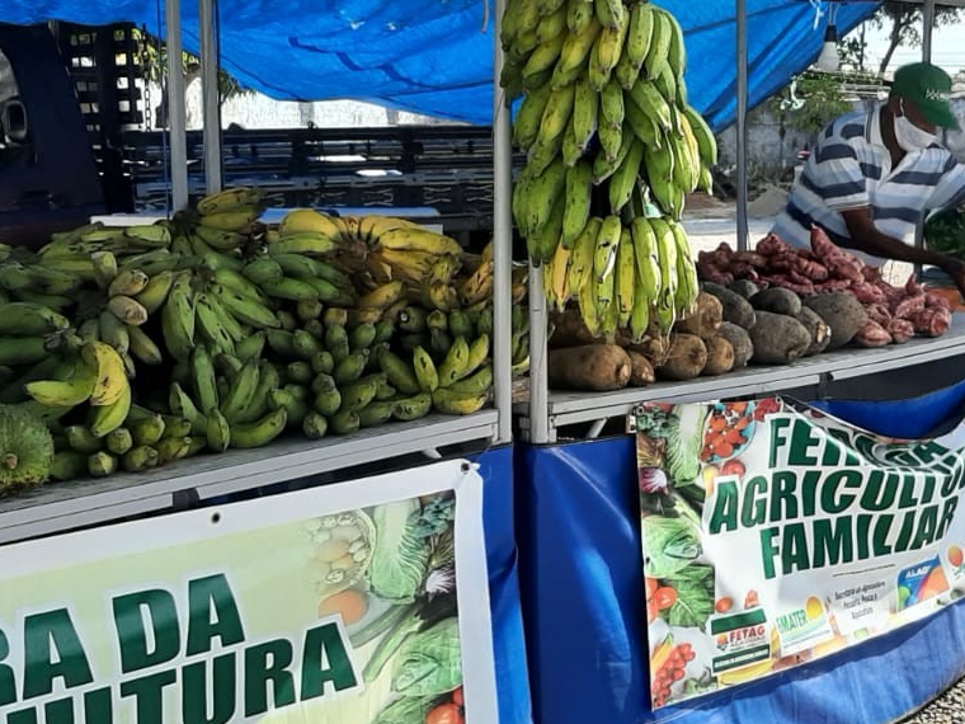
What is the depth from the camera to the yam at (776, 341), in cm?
440.6
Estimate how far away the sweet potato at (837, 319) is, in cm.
480.9
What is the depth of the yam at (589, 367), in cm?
386.7
